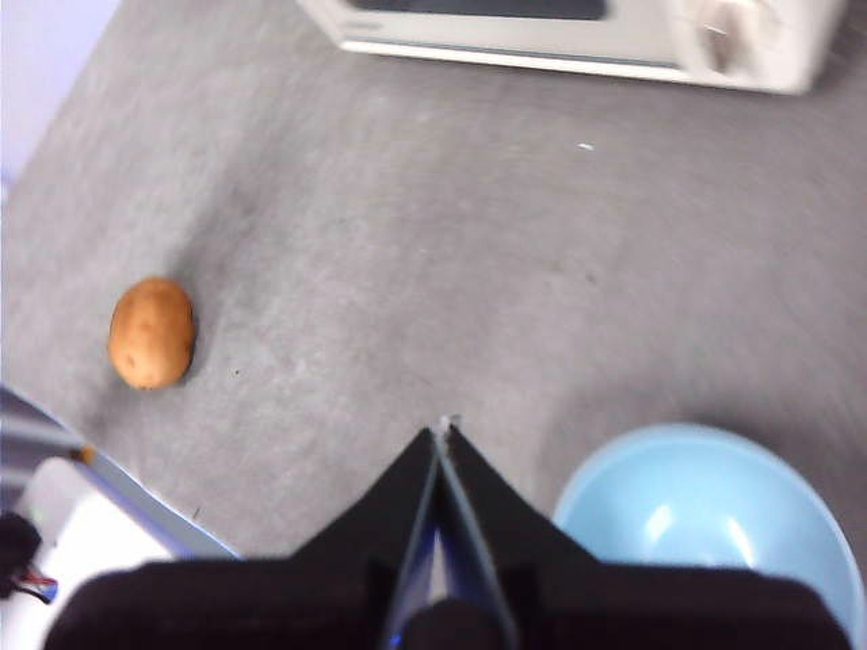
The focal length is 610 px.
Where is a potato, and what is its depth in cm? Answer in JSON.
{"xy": [152, 332], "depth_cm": 47.9}
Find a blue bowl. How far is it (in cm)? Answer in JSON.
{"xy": [694, 494], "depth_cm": 29.7}
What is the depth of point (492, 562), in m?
0.078
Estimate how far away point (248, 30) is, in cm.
65.6
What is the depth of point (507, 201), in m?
0.425
